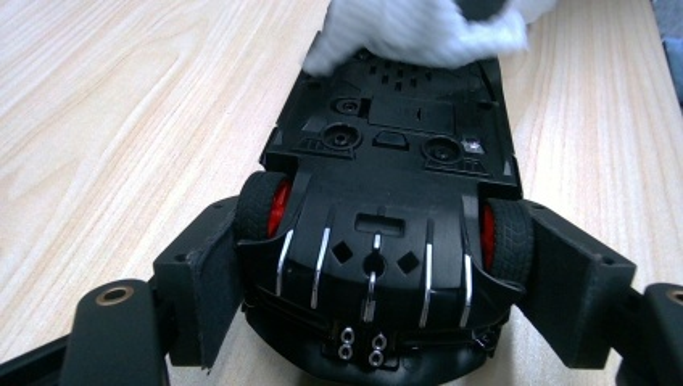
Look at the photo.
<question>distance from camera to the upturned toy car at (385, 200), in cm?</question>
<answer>7.7 centimetres</answer>
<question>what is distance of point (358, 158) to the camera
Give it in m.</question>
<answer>0.086 metres</answer>
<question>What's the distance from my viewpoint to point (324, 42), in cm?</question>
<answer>10.6 centimetres</answer>
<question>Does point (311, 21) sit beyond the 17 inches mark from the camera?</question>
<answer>no</answer>
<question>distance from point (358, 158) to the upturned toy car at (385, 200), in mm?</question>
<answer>15 millimetres</answer>
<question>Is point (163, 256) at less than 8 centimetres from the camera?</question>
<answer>yes</answer>
